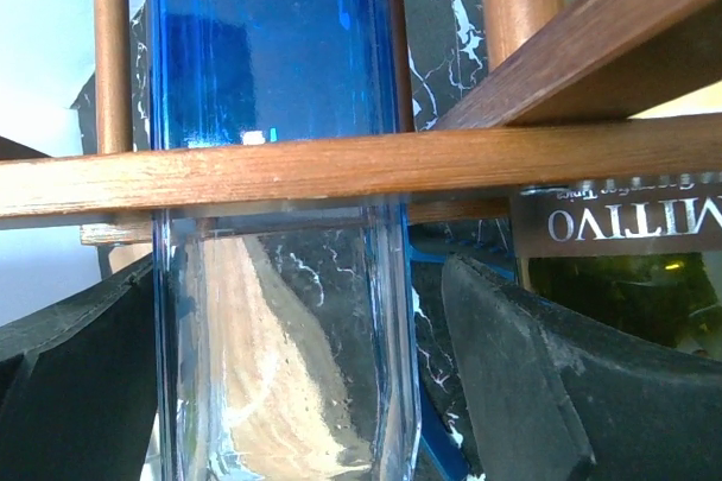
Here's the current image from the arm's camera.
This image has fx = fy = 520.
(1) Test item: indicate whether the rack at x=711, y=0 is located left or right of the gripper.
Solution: right
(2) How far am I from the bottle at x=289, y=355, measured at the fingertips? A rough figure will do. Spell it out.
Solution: four centimetres
